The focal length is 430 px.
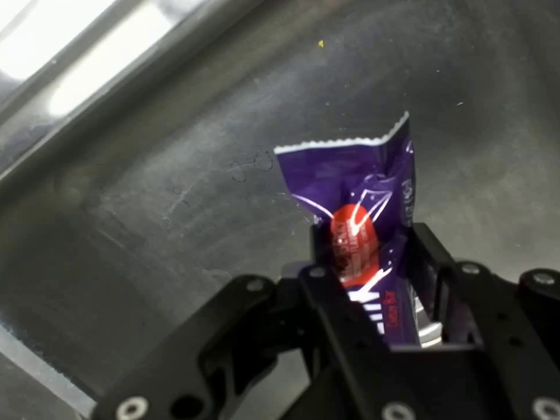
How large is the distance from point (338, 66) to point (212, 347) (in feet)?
0.776

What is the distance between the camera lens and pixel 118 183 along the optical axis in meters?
0.352

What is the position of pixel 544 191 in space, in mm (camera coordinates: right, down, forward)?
(198, -14, 313)

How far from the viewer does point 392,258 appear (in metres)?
0.155

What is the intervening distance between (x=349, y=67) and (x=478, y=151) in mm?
113

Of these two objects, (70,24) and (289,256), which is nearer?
(70,24)

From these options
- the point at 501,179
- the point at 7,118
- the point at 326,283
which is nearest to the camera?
the point at 326,283

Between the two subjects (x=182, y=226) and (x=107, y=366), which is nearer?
(x=107, y=366)

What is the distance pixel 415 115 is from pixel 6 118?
0.244 m

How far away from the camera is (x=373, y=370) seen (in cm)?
7.9

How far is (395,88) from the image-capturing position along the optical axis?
0.954 ft

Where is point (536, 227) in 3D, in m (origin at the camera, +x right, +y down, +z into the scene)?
(0.203, 0.014, 0.332)

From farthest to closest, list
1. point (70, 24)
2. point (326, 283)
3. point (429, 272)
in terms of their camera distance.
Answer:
point (70, 24) → point (429, 272) → point (326, 283)

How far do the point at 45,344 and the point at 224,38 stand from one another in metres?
0.238

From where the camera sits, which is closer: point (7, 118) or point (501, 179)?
point (7, 118)

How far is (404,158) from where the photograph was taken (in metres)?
0.148

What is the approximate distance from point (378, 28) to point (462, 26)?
52mm

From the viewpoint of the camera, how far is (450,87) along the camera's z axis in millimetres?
285

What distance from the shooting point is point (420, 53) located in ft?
0.908

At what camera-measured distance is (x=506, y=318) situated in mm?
95

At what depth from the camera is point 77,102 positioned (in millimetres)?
191

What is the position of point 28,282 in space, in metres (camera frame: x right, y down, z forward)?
(-0.172, 0.050, 0.298)

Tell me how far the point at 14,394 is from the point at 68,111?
1.565 feet
